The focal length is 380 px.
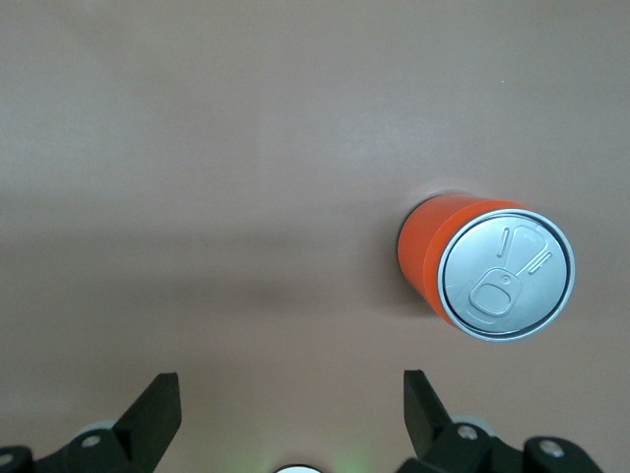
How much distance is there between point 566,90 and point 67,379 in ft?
3.309

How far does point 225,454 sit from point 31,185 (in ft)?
1.980

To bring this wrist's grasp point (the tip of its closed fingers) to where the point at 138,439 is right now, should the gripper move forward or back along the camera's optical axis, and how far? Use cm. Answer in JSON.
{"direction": "back", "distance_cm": 4.9}

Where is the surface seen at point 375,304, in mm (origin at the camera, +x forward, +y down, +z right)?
(670, 116, 102)

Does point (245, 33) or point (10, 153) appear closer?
point (245, 33)

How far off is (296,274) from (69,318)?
1.399ft

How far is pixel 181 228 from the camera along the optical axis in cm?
65.4

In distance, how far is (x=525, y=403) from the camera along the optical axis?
697 millimetres

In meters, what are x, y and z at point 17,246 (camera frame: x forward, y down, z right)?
(0.667, 0.016, -0.531)

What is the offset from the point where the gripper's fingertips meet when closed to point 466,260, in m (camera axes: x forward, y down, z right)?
(0.281, -0.033, 0.185)

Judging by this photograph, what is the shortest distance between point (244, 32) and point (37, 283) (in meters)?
0.567

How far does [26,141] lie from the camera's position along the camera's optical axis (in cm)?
63.4

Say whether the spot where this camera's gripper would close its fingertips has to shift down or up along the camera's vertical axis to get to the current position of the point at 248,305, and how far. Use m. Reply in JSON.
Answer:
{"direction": "down", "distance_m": 0.061}

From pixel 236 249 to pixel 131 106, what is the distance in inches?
11.43

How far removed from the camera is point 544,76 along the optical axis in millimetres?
596

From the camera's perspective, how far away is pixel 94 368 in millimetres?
706

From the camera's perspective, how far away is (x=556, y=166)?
620 millimetres

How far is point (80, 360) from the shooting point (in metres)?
0.704

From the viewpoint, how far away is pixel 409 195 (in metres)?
0.635

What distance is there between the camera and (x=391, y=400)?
703mm

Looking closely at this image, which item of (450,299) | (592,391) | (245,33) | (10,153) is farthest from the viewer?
(592,391)

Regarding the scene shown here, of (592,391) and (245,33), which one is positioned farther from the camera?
(592,391)

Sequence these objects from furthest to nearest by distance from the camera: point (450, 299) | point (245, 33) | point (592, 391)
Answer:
point (592, 391) > point (245, 33) > point (450, 299)

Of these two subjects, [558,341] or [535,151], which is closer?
[535,151]

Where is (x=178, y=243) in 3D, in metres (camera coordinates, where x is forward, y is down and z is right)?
(0.659, 0.010, -0.241)

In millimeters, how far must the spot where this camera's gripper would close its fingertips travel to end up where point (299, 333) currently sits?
532

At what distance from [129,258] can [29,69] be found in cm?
34.3
